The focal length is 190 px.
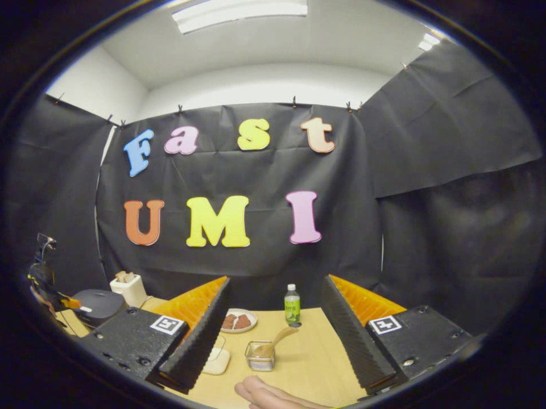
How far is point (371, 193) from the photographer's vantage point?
3.061 ft

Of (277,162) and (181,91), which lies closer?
(277,162)

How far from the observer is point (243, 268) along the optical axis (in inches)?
34.94

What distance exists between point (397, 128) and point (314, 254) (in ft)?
2.891

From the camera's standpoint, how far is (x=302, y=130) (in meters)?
1.022

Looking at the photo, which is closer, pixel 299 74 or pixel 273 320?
pixel 273 320

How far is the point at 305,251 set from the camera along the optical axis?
0.908 m

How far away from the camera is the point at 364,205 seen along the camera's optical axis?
3.042ft

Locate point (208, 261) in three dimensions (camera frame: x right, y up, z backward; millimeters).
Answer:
(-344, -340, -889)

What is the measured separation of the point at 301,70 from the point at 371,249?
2.087 m

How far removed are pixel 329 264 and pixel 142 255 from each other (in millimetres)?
1076

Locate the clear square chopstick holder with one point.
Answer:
(260, 357)

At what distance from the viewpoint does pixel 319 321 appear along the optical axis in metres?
0.608

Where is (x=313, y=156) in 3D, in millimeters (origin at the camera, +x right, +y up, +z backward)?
(230, 310, -990)

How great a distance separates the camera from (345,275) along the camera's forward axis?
87.7cm

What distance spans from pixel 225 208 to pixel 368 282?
3.060 ft

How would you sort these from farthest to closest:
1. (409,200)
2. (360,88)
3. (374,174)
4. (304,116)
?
(360,88), (304,116), (374,174), (409,200)

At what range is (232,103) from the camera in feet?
3.512
